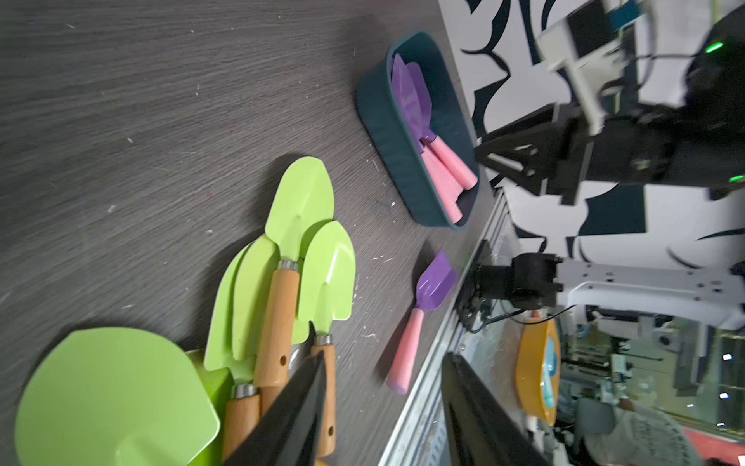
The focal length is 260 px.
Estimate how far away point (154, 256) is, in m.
0.168
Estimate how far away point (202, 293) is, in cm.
18.6
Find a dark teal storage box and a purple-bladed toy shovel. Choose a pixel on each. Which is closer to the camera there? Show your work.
Dark teal storage box: at (378, 110), depth ~ 29.6 cm
Purple-bladed toy shovel: at (438, 279), depth ~ 41.1 cm
Comparison: 29.6 < 41.1
Closer: dark teal storage box
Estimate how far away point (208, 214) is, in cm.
19.3
